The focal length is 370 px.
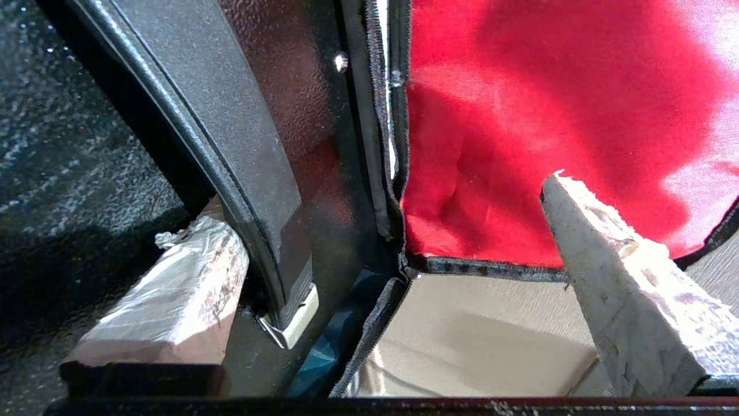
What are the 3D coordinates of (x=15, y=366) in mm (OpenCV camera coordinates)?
(-77, 34, 79)

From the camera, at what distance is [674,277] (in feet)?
0.250

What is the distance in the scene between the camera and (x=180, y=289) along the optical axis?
0.073 meters

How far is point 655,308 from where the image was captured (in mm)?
69

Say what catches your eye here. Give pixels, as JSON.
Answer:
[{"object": "case handle", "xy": [230, 145]}]

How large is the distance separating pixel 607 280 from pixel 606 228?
0.014 m

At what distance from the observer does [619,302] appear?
0.078 m

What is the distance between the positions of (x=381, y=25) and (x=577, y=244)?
0.347 ft

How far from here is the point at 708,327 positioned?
6.6 cm

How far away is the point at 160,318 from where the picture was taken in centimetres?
6.8

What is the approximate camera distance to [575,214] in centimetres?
9.8

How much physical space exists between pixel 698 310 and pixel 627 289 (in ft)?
0.037

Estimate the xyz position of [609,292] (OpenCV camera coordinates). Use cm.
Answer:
(5.3, 1.8, 8.2)

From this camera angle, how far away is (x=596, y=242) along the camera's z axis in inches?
3.48
